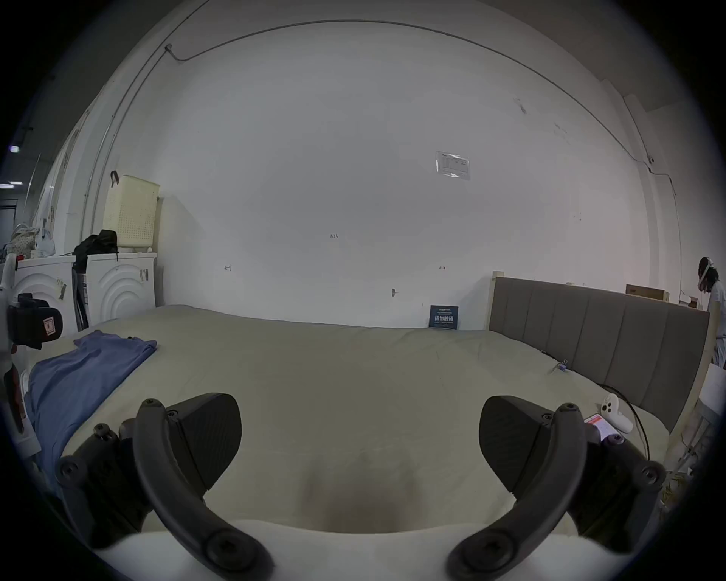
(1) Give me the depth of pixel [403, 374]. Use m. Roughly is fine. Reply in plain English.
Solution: Measured from the camera, pixel [403, 374] is 0.58m away.
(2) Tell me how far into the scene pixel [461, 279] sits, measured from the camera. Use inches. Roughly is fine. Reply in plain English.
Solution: The camera is separated from pixel [461, 279] by 45in.
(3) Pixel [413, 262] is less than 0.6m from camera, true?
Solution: No.
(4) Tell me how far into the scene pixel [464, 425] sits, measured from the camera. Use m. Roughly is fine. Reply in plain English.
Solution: Measured from the camera, pixel [464, 425] is 0.35m away.
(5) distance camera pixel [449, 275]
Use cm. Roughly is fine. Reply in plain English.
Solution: From where the picture was taken, pixel [449, 275] is about 114cm away.
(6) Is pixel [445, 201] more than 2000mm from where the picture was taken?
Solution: No.
